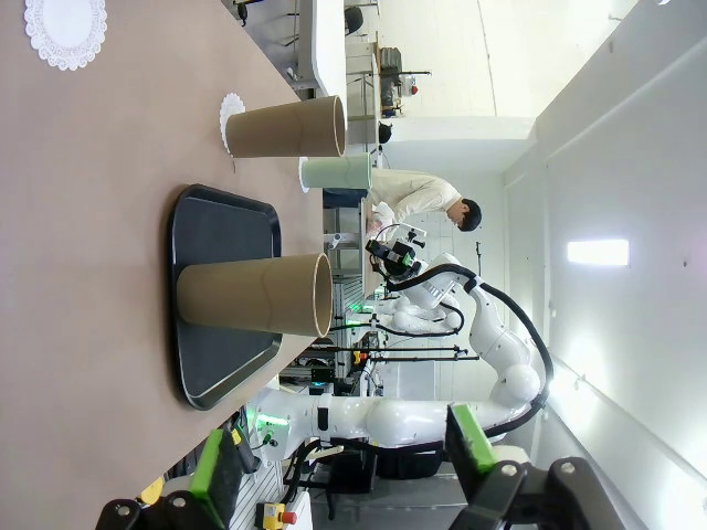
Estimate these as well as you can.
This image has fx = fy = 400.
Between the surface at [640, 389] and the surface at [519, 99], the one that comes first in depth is the surface at [640, 389].
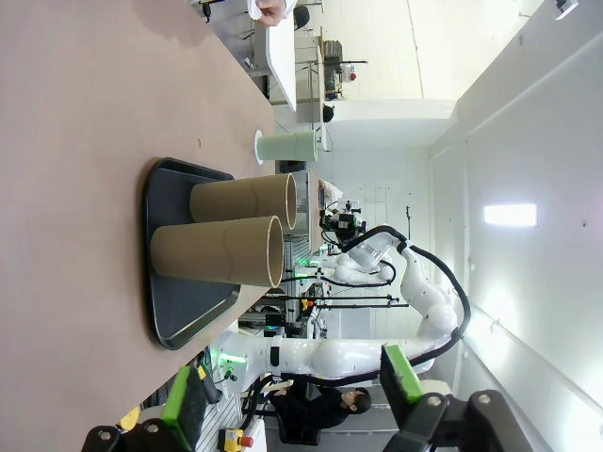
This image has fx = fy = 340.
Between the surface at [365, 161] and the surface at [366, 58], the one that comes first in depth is the surface at [366, 58].
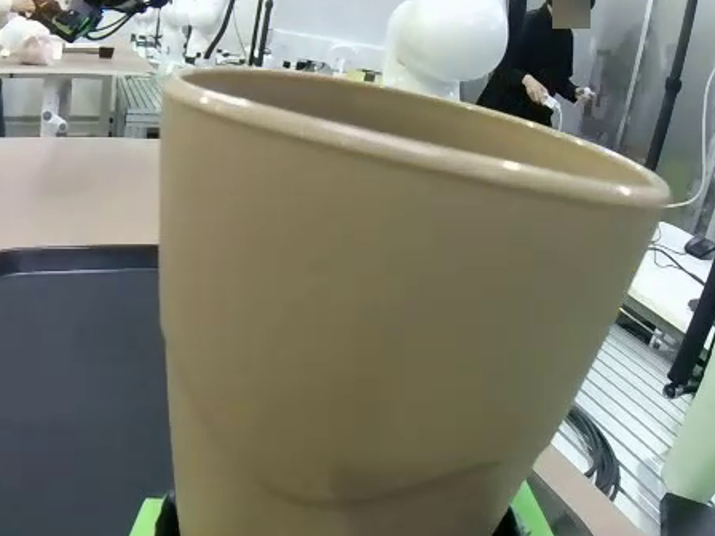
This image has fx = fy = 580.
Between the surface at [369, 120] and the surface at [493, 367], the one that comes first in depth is the surface at [493, 367].
